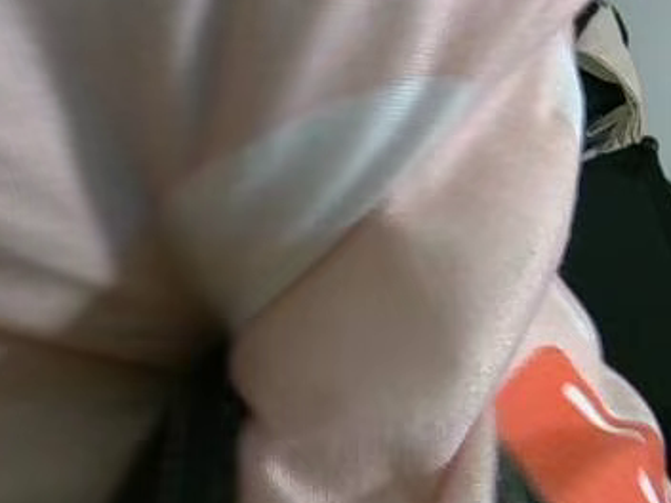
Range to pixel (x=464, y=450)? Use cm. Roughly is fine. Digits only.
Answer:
7
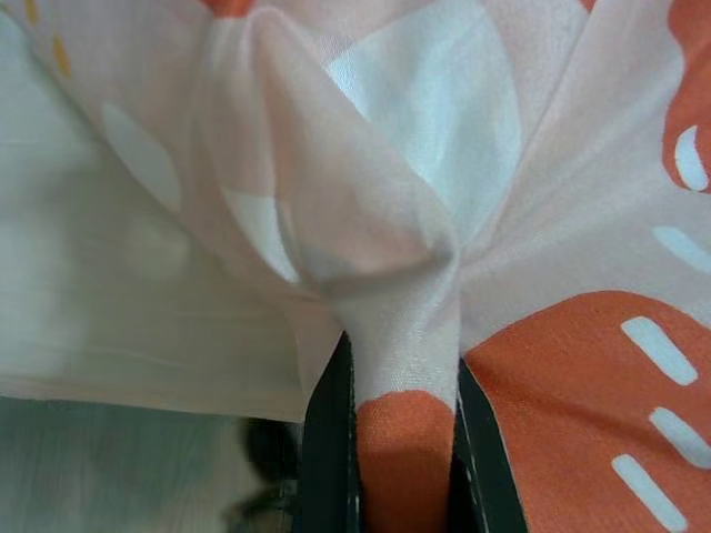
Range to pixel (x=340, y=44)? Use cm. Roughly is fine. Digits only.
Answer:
9
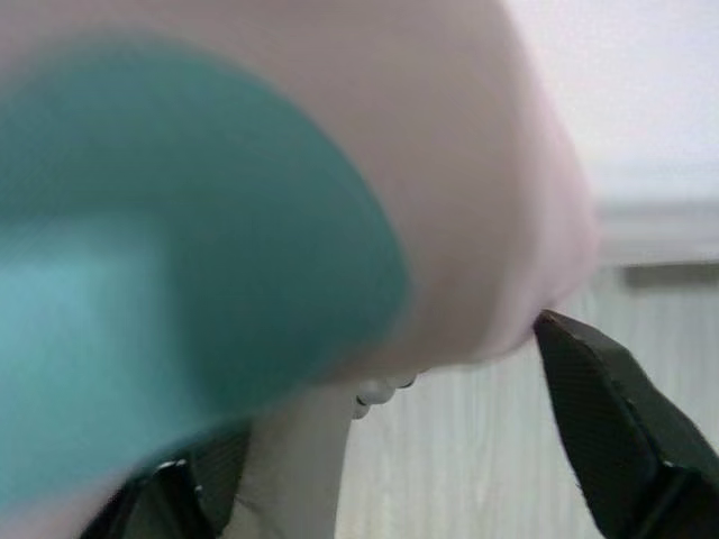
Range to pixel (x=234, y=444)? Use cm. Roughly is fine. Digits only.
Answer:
8
